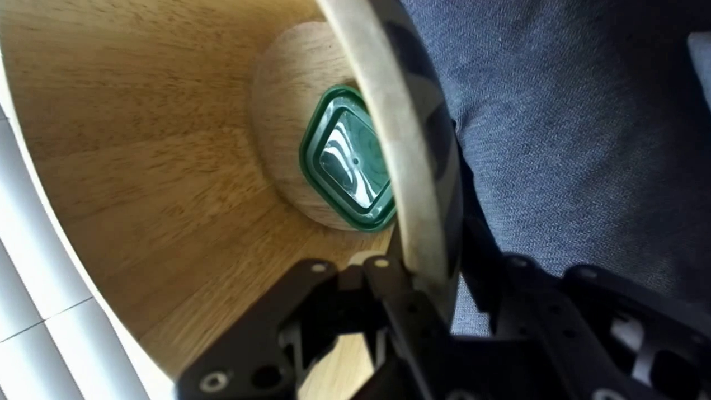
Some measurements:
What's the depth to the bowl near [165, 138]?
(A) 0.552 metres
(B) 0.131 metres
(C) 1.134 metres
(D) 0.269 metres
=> (D) 0.269 metres
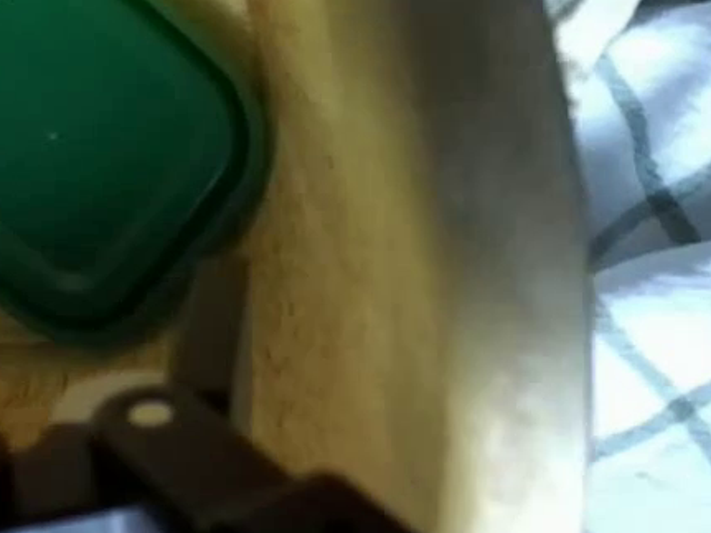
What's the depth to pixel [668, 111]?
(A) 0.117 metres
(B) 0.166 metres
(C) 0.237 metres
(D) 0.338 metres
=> (C) 0.237 metres
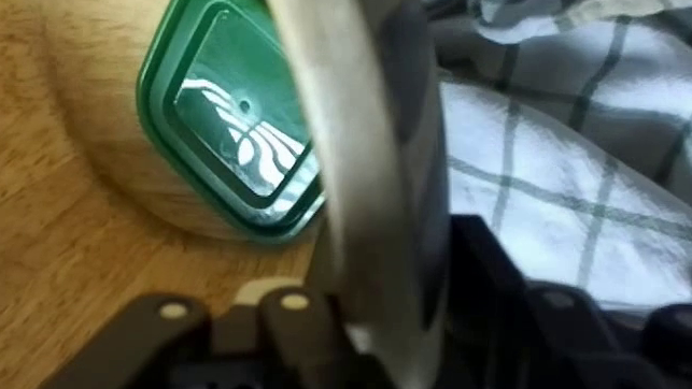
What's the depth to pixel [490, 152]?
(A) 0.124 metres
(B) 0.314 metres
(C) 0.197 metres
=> (B) 0.314 metres
